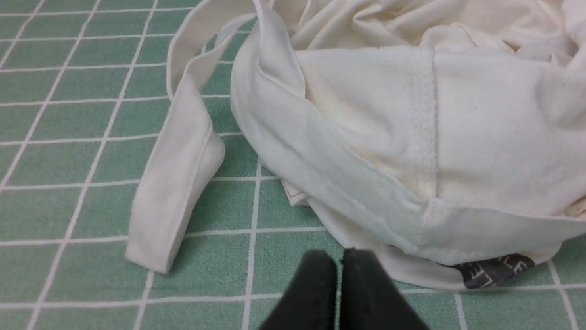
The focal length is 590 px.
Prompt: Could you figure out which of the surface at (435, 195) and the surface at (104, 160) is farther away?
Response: I'd go with the surface at (104, 160).

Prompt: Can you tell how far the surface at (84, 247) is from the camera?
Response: 303 mm, roughly.

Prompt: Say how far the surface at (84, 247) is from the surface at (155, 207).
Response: It comes to 48 mm.

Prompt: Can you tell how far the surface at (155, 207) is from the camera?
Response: That's 284 mm.

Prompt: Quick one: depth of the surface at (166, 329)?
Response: It's roughly 268 mm from the lens.

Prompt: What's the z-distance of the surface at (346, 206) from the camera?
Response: Somewhere near 267 mm.

